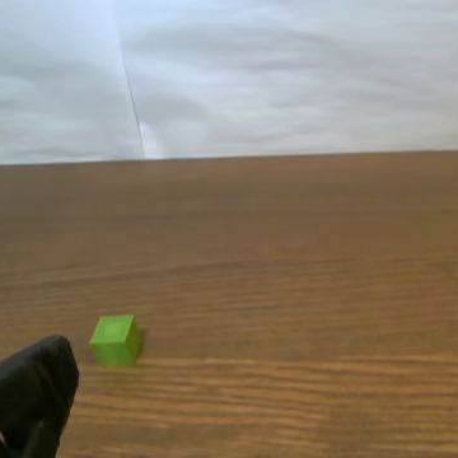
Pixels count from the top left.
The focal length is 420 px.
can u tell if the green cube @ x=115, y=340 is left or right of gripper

Confirmed: left.

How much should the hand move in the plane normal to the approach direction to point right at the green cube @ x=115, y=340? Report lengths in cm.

It's 12.3cm left and 14.1cm down in the gripper's frame.

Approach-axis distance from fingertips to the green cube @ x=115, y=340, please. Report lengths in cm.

The green cube @ x=115, y=340 is 15.7cm ahead.

